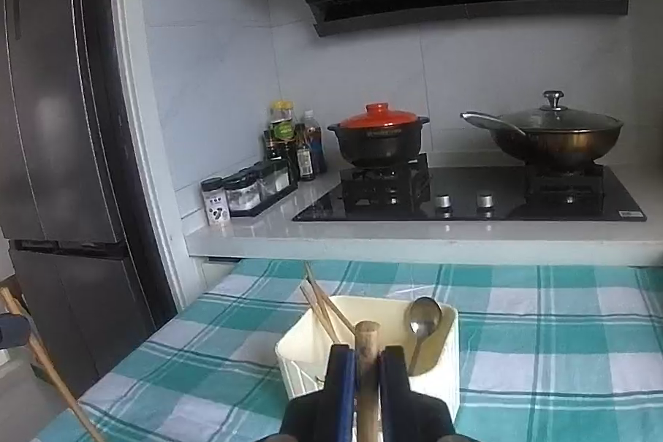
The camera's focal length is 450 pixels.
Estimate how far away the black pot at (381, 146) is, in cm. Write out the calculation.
Actual span ≈ 19.9 cm
Opposite edges: (339, 147), (421, 139)
Span in pixels = √((421 − 339)² + (147 − 139)²) = 82 px
Distance = focal length × actual span ÷ span in pixels = 450 × 19.9 ÷ 82 = 109.2 cm
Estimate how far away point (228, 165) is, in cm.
117.4
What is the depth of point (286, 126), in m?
1.309
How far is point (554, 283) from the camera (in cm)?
69.8
